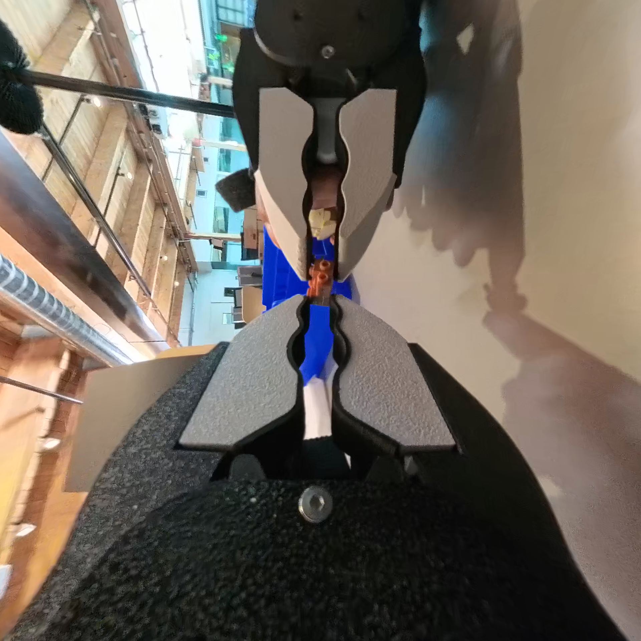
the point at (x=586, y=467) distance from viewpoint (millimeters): 104
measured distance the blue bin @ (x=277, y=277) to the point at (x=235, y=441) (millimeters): 508
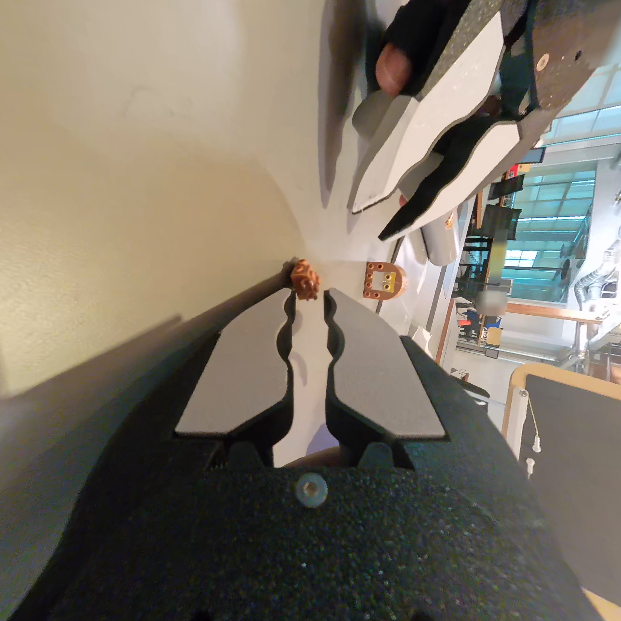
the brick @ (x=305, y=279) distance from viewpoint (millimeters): 134
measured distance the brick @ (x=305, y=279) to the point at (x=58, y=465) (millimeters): 111
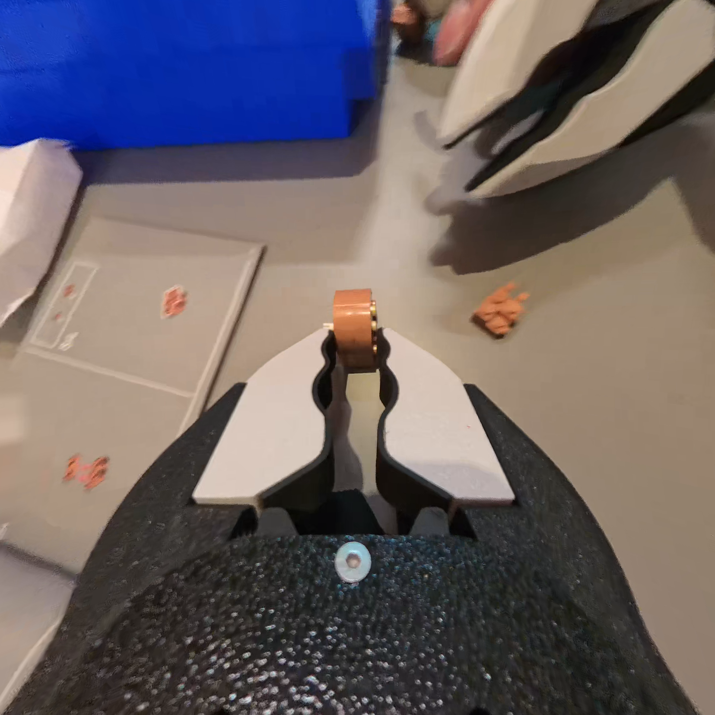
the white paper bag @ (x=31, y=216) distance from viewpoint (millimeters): 181
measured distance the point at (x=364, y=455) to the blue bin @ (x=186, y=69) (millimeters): 220
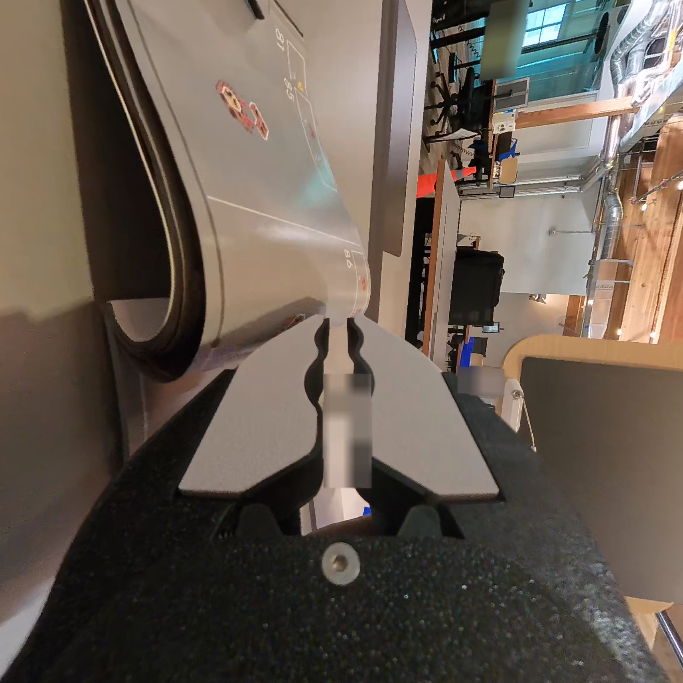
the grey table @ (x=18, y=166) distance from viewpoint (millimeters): 84
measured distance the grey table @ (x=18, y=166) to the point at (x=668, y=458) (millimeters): 604
